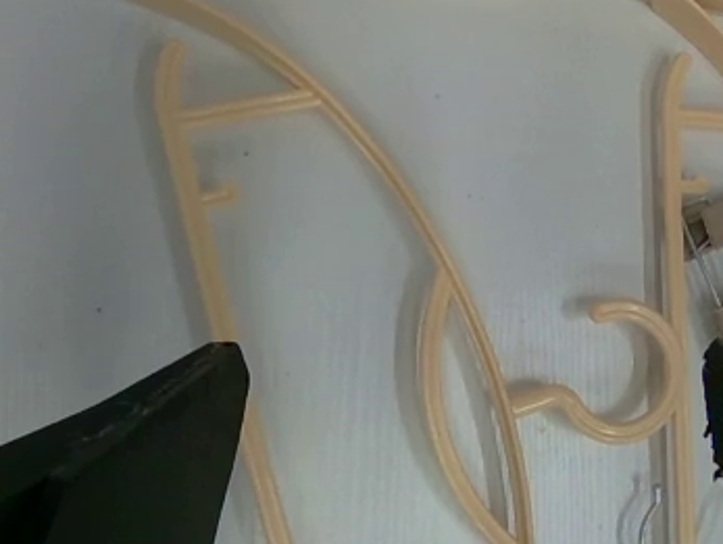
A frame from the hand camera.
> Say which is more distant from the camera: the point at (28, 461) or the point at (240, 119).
The point at (240, 119) lies farther out.
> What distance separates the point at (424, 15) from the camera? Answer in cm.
37.0cm from the camera.
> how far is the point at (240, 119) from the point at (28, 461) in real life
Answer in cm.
Best guess: 27.1cm.
